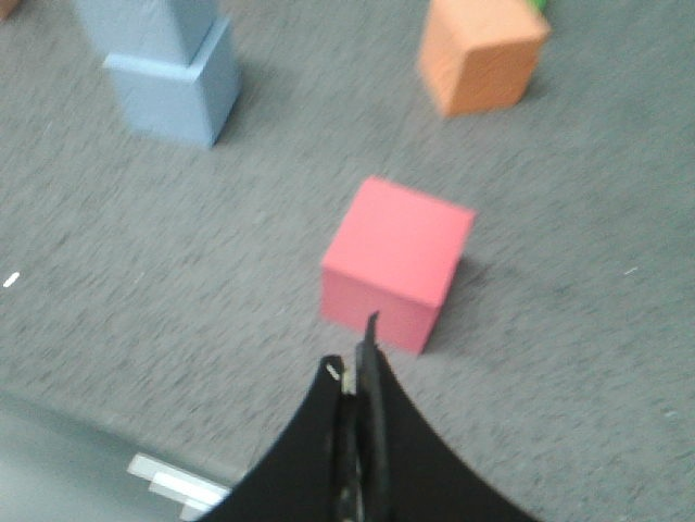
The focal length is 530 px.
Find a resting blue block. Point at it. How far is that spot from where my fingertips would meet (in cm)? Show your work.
Where the fingertips would meet: pixel (357, 395), depth ≈ 11.7 cm
Resting blue block: pixel (175, 102), depth ≈ 34.9 cm
Forward = object depth - fingertip depth = 34.9 - 11.7 = 23.2 cm
Right of the fingertips ≈ -11.2 cm
Down from the fingertips ≈ -12.6 cm
Straight-line distance = √(forward² + right² + down²) = √(23.2² + (-11.2)² + (-12.6)²) = 28.7 cm
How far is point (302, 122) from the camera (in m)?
0.397
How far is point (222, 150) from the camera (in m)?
0.378
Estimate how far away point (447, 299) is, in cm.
32.2
